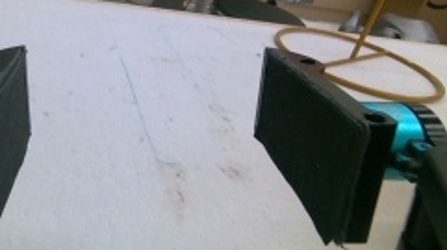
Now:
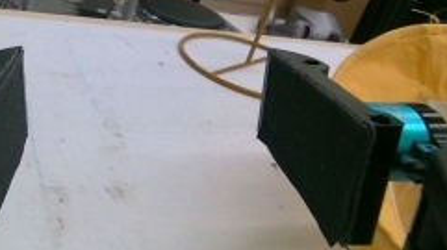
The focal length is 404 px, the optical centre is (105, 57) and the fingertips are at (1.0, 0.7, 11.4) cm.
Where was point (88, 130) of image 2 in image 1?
[194, 112]
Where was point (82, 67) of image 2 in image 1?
[180, 53]
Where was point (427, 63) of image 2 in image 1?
out of view
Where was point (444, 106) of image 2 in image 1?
out of view
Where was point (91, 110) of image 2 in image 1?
[195, 93]
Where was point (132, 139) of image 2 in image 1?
[241, 124]
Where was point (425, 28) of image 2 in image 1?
out of view
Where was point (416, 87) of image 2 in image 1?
out of view
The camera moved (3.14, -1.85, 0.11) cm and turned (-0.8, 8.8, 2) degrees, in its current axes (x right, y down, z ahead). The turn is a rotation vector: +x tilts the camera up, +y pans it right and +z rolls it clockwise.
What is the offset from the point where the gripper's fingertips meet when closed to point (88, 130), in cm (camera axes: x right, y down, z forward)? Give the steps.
In image 1: (194, 112)
Lens distortion: small
Without the rotation = (194, 112) rotated by (0.8, -8.8, -2) degrees = (132, 103)
Disparity in x = 132 − 88 = 44 px
Pixels from centre = 132 − 105 = 27 px
Depth = (focal length × move right − pixels from centre × move ahead) / disparity = (404 × 3.14 − 27 × 0.11) / 44 = (1268.56 − 2.97) / 44 = 1265.59 / 44 = 28.8 cm
Right of the camera = (x − centre x) × depth / focal length = (88 − 105) × 28.8 / 404 = -1.2 cm
Down from the camera = (y − centre y) × depth / focal length = (130 − 57) × 28.8 / 404 = 5.2 cm
Offset = (right, down, depth) − fingertips = (-1.2, 5.2, 28.8) − (1.0, 0.7, 11.4) = (-2.2, 4.5, 17.4) cm
Between the fingers? no
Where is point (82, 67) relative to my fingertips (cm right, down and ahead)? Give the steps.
In image 1: (180, 53)
Lens distortion: small
Without the rotation = (180, 53) rotated by (0.8, -8.8, -2) degrees = (117, 46)
Disparity in x = 117 − 82 = 35 px
Pixels from centre = 117 − 105 = 12 px
Depth = (focal length × move right − pixels from centre × move ahead) / disparity = (404 × 3.14 − 12 × 0.11) / 35 = (1268.56 − 1.32) / 35 = 1267.24 / 35 = 36.2 cm
Right of the camera = (x − centre x) × depth / focal length = (82 − 105) × 36.2 / 404 = -2.1 cm
Down from the camera = (y − centre y) × depth / focal length = (67 − 57) × 36.2 / 404 = 0.9 cm
Offset = (right, down, depth) − fingertips = (-2.1, 0.9, 36.2) − (1.0, 0.7, 11.4) = (-3.1, 0.2, 24.8) cm
Between the fingers? no
